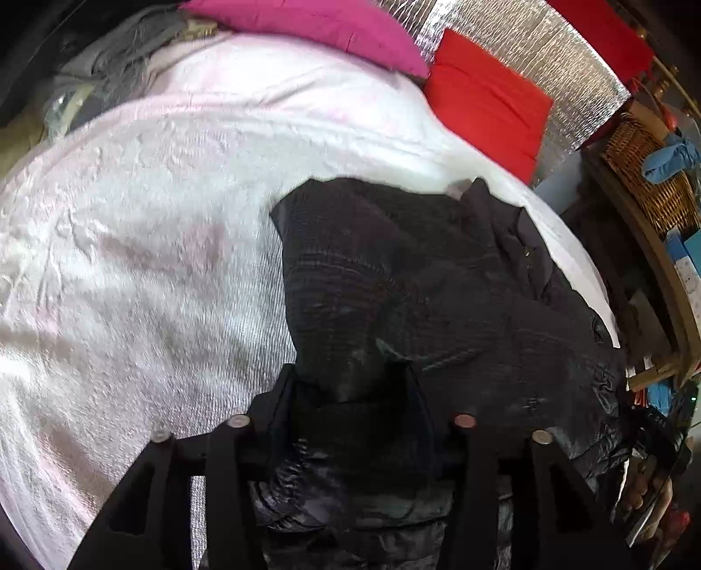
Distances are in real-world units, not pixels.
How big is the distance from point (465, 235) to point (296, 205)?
154mm

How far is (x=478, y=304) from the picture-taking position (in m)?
0.16

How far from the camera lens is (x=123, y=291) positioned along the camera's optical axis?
113mm

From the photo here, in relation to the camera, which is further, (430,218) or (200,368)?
(430,218)

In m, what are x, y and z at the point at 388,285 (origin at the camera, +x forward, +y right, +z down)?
(0.133, 0.019, -0.008)

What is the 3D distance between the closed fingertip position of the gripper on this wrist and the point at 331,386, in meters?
0.03

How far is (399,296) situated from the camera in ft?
0.44

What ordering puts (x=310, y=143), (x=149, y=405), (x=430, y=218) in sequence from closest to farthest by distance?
1. (x=149, y=405)
2. (x=430, y=218)
3. (x=310, y=143)

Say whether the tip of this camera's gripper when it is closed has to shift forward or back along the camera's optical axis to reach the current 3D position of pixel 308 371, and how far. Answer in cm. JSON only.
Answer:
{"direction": "back", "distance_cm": 2.3}

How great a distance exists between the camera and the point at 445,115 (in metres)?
0.50

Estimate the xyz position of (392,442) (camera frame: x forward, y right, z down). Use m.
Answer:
(0.097, 0.017, 0.056)

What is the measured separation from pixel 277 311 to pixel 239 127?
0.730 ft

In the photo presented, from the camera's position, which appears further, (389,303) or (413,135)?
(413,135)

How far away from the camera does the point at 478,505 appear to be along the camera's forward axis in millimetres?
44

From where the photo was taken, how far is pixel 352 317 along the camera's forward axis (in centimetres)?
11.6

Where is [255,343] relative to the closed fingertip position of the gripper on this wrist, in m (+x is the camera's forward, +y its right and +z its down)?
(0.003, -0.049, -0.013)

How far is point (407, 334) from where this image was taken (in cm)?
12.5

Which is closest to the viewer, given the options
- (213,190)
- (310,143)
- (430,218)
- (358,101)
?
(213,190)

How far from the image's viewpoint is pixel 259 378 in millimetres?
126

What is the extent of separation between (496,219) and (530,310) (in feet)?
0.42

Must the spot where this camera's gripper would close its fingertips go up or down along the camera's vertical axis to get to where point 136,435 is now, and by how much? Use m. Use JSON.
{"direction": "down", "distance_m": 0.030}

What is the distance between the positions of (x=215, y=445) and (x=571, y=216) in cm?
130.2

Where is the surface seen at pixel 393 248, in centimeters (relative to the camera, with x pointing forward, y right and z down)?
(14.8, 2.4, -2.9)

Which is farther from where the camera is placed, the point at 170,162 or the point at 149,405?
the point at 170,162

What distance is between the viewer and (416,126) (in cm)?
34.1

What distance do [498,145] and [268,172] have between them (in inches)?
25.17

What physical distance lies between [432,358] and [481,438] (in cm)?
6.2
